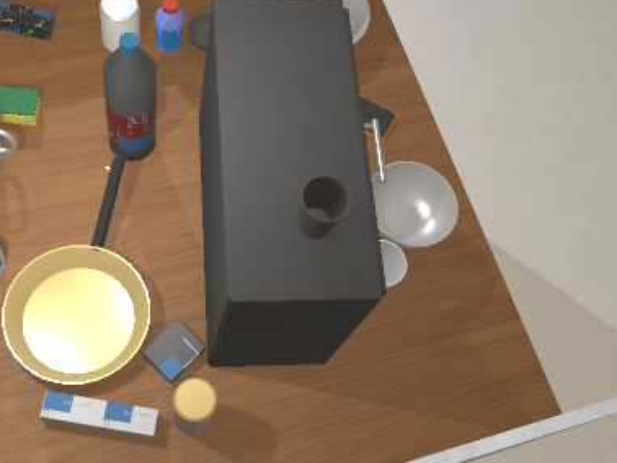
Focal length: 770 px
Weighing the surface at (x=314, y=97) against the can @ (x=118, y=17) for camera distance, the nearer is the surface at (x=314, y=97).
The image puts the pan @ (x=77, y=307) at a depth of 1.30m.
The distance from the camera to the surface at (x=188, y=418) is 1.15m.
